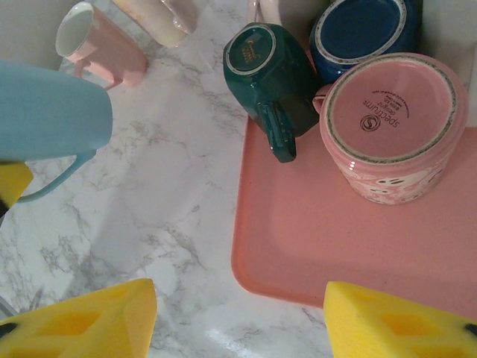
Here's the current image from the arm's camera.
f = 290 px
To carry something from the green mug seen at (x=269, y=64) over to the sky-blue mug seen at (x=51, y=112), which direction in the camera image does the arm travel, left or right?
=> left
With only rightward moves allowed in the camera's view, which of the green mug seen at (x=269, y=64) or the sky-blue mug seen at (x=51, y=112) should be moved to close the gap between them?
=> the sky-blue mug
